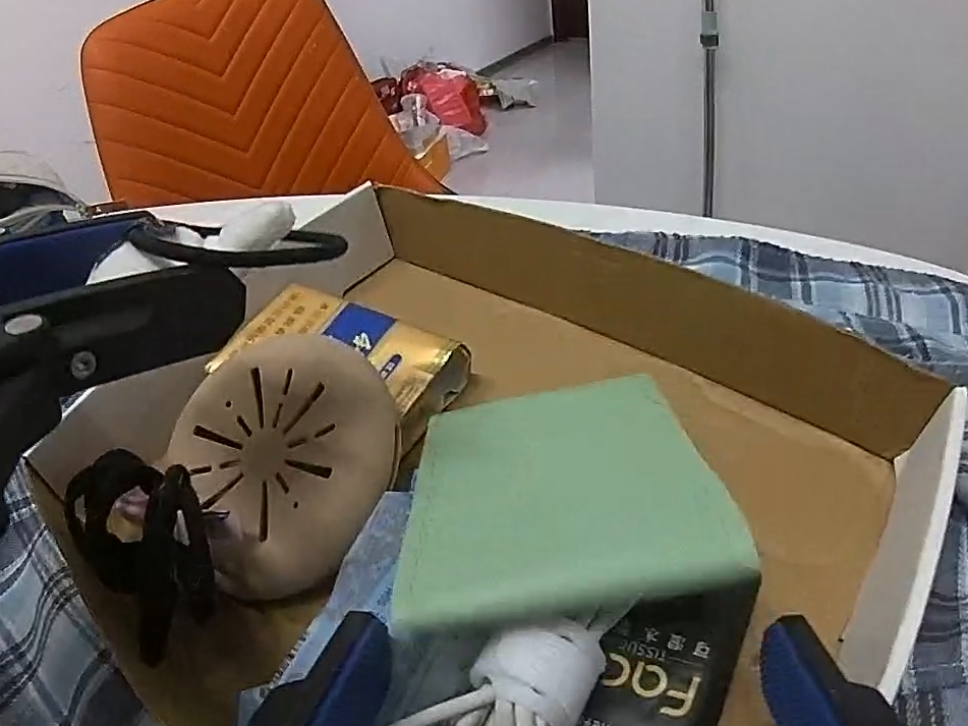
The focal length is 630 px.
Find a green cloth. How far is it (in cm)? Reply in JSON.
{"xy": [569, 501], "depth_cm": 13.6}
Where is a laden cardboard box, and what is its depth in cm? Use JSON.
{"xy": [829, 442], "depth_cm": 19.1}
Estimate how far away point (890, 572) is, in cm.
14.1
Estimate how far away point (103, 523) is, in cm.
13.7
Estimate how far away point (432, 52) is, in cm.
244.5
